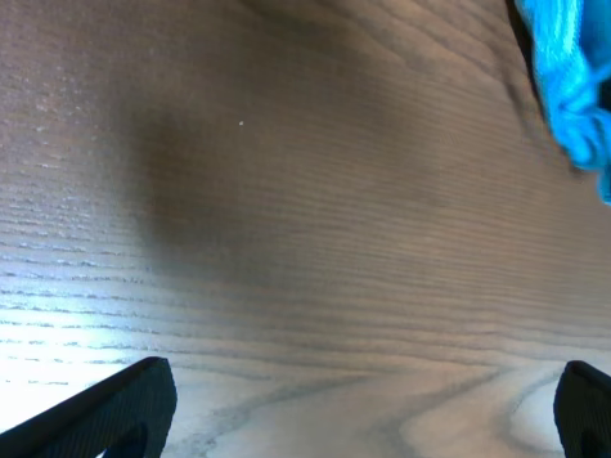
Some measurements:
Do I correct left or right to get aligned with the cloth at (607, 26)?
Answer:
right
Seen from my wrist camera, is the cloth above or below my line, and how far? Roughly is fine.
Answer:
up: 7 centimetres
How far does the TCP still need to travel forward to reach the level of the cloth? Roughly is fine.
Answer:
23 centimetres
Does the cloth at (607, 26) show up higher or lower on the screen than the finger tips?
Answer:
higher
